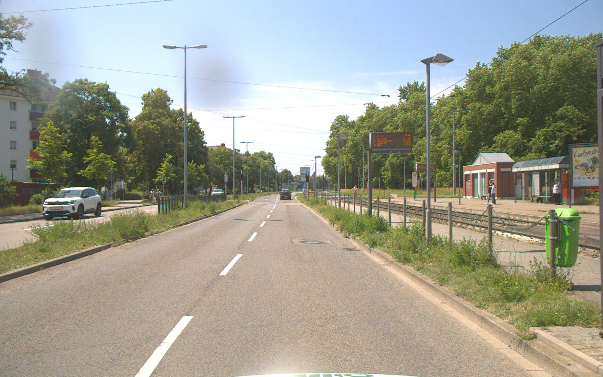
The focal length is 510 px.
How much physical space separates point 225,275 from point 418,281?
11.1 feet

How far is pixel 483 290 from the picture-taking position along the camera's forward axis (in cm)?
672

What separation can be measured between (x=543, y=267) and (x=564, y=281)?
13.4 inches

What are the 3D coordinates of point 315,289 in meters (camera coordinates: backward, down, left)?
(-7.92, 1.55, -0.15)

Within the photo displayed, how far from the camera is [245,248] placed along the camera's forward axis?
13495 mm

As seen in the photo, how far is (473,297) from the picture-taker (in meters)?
6.51

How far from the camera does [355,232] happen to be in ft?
51.9

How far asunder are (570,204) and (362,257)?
26.0m

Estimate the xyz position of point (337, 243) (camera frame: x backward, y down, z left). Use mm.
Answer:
(-15283, 1648, -939)

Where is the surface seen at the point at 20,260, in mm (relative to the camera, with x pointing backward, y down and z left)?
(-9775, 1383, 5517)

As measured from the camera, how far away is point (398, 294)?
7.54 m

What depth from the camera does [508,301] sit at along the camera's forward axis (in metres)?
6.03

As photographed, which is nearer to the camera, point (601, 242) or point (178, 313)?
point (178, 313)

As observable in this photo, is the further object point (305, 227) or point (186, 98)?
point (186, 98)

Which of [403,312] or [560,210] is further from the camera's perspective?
[560,210]

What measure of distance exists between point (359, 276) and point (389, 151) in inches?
439

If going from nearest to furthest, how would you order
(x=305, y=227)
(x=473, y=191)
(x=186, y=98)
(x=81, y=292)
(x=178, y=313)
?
(x=178, y=313) → (x=81, y=292) → (x=305, y=227) → (x=186, y=98) → (x=473, y=191)

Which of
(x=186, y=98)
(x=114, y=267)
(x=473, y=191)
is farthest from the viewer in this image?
(x=473, y=191)

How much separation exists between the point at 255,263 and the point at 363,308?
442cm

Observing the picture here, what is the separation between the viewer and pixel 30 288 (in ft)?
25.9

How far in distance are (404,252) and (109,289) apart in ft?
18.9

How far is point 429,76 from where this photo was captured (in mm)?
10967

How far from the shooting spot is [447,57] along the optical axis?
1100cm
